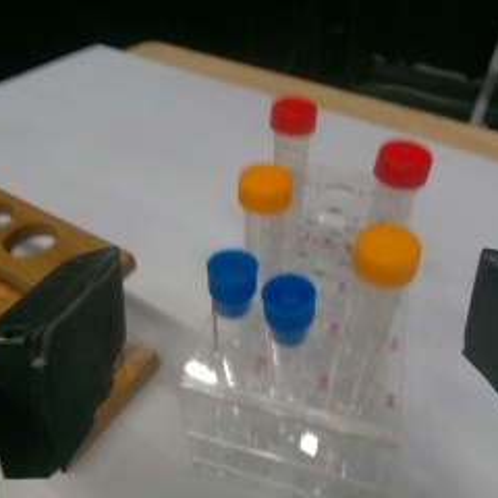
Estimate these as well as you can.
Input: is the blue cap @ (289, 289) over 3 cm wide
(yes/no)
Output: no
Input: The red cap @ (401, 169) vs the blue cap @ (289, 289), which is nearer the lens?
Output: blue cap
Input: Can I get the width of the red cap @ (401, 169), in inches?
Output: 0.8
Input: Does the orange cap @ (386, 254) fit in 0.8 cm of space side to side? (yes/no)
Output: no
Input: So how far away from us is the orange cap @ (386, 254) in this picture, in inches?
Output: 5.6
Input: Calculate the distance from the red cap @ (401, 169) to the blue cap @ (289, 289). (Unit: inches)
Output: 2.7
